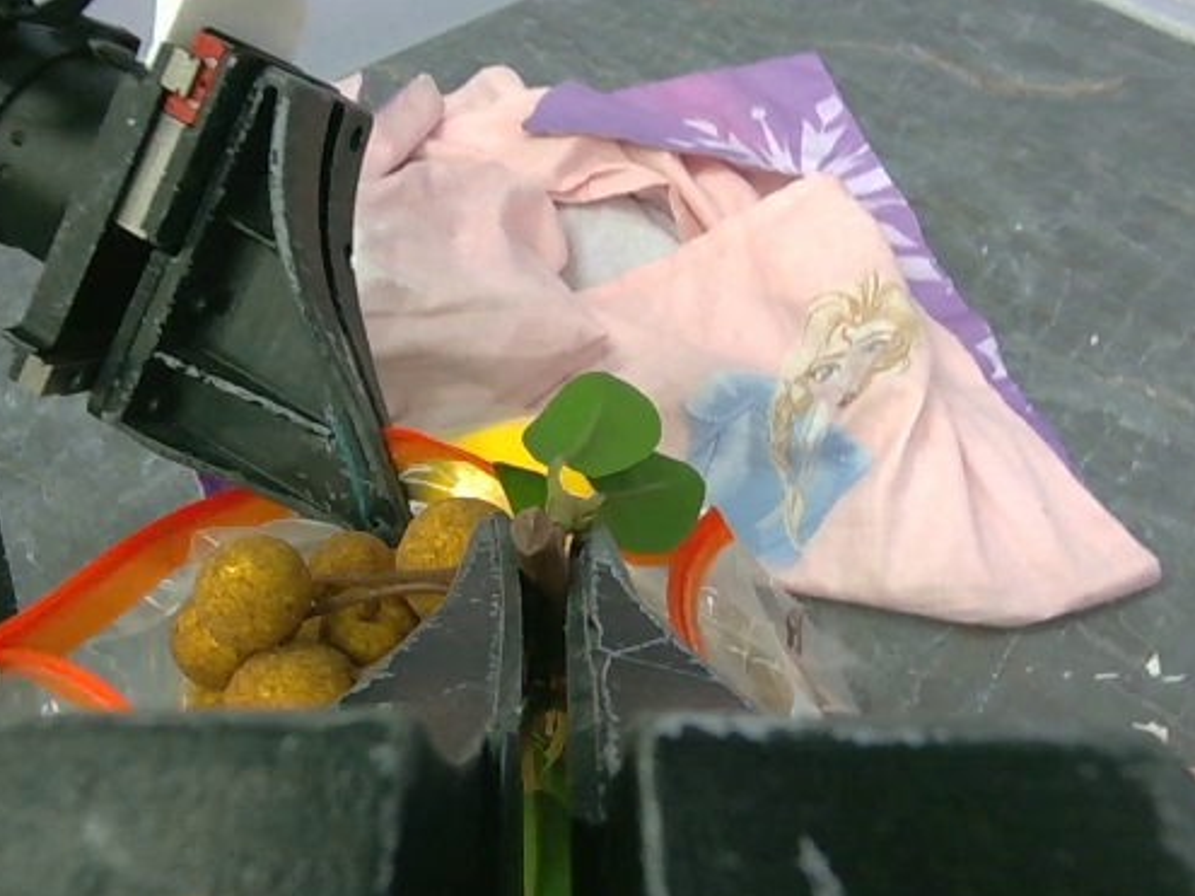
Input: I want a half-size crop that includes the yellow fruit at (254,592). Which half do I discard, right or left?
Output: right
Input: Should I tell a person facing the camera to turn to their right from the green leaf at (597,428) to find the yellow fruit at (254,592)?
Output: yes
Input: Turn the image a quarter turn anticlockwise: which of the yellow fruit at (254,592) or the green leaf is then nearer the right-hand edge?
Output: the yellow fruit
